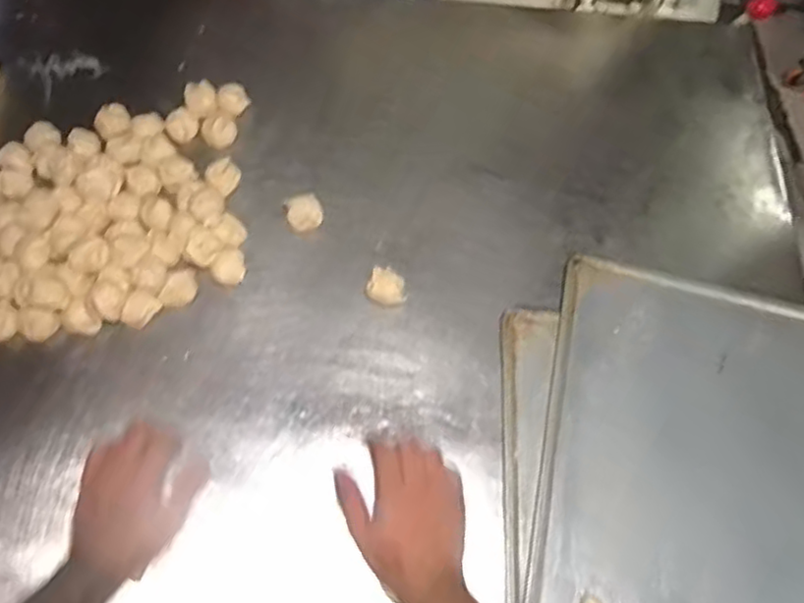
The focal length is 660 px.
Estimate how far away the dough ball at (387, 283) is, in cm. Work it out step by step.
Edge pixels: (364, 287), (406, 287)
Real size ≈ 4.7 cm
Size in pixels = 406 - 364 = 42 px
Distance = focal length · real size / size in pixels = 660 · 4.7 / 42 = 73.9 cm
